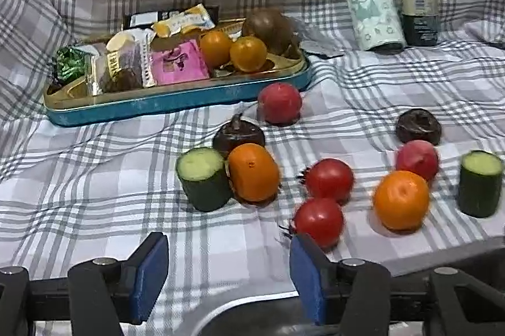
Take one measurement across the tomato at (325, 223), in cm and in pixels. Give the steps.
True size ≈ 3.3 cm
Edge pixels: (299, 206), (341, 234)
Size in pixels = √((341 − 299)² + (234 − 206)²) = 50 px
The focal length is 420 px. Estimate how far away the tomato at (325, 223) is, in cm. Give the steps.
Distance from the camera = focal length × true size / size in pixels = 420 × 3.3 / 50 = 27.7 cm
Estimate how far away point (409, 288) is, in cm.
9.2
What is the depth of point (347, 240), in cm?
27.2
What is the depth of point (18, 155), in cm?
39.5
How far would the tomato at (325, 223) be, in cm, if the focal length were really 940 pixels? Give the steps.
Distance from the camera = focal length × true size / size in pixels = 940 × 3.3 / 50 = 62.0 cm
